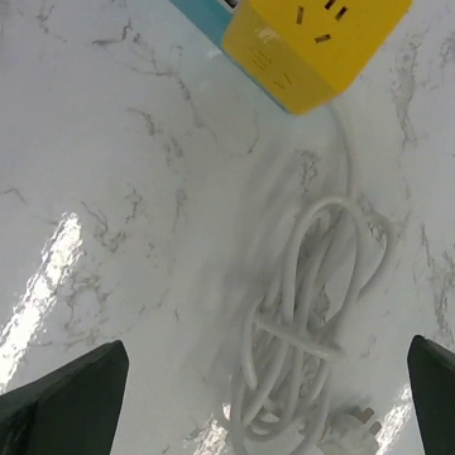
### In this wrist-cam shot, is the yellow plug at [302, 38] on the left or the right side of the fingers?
right

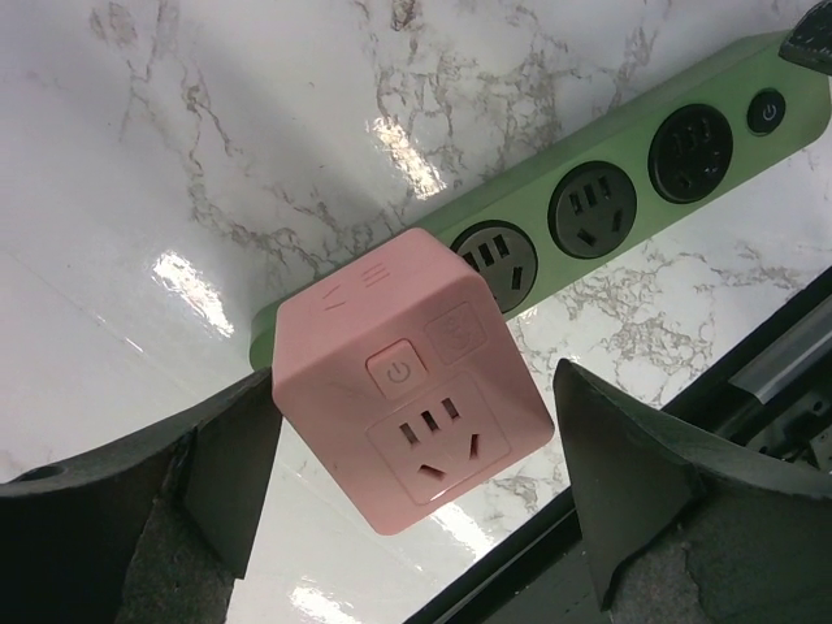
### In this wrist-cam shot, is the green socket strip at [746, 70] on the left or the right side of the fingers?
right

